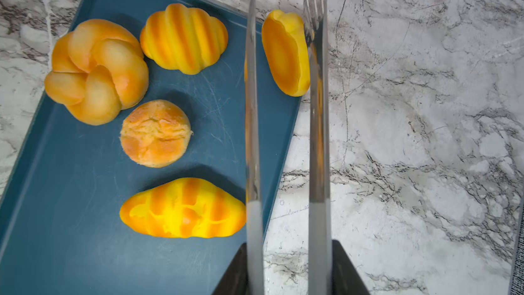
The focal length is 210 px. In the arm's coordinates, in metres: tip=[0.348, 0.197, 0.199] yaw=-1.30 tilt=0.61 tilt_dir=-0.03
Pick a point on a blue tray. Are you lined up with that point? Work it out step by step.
Blue tray: pixel (83, 274)
Spot straight below the gripper: (290, 256)
Error right in the picture: about -0.190 m
Error up in the picture: about -0.077 m
Picture right, in the arm's axes = (cos(yaw), sin(yaw)) = (cos(-1.30), sin(-1.30)) = (0.267, -0.964)
Picture up, in the arm's axes = (-sin(yaw), cos(yaw)) = (0.964, 0.267)
Move = error right * picture right + error up * picture up = -0.190 * (0.267, -0.964) + (-0.077) * (0.964, 0.267) = (-0.125, 0.163) m
New position = tip + move = (0.348, 0.197) + (-0.125, 0.163) = (0.223, 0.360) m
Length of the move = sqrt((-0.125)^2 + 0.163^2) = 0.205 m
Lined up (within 0.02 m)? 0.205 >= 0.02, so no
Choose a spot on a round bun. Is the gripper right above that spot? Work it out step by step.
Round bun: pixel (156, 131)
Spot straight below the gripper: (290, 256)
Error right in the picture: about -0.110 m
Error up in the picture: about 0.067 m
Picture right, in the arm's axes = (cos(yaw), sin(yaw)) = (cos(-1.30), sin(-1.30)) = (0.267, -0.964)
Picture up, in the arm's axes = (-sin(yaw), cos(yaw)) = (0.964, 0.267)
Move = error right * picture right + error up * picture up = -0.110 * (0.267, -0.964) + 0.067 * (0.964, 0.267) = (0.035, 0.124) m
New position = tip + move = (0.348, 0.197) + (0.035, 0.124) = (0.383, 0.321) m
Length of the move = sqrt(0.035^2 + 0.124^2) = 0.129 m
Lined up (within 0.02 m)? 0.129 >= 0.02, so no
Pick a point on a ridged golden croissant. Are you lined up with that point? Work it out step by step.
Ridged golden croissant: pixel (184, 37)
Spot straight below the gripper: (290, 256)
Error right in the picture: about -0.086 m
Error up in the picture: about 0.158 m
Picture right, in the arm's axes = (cos(yaw), sin(yaw)) = (cos(-1.30), sin(-1.30)) = (0.267, -0.964)
Picture up, in the arm's axes = (-sin(yaw), cos(yaw)) = (0.964, 0.267)
Move = error right * picture right + error up * picture up = -0.086 * (0.267, -0.964) + 0.158 * (0.964, 0.267) = (0.129, 0.125) m
New position = tip + move = (0.348, 0.197) + (0.129, 0.125) = (0.477, 0.322) m
Length of the move = sqrt(0.129^2 + 0.125^2) = 0.180 m
Lined up (within 0.02 m)? 0.180 >= 0.02, so no
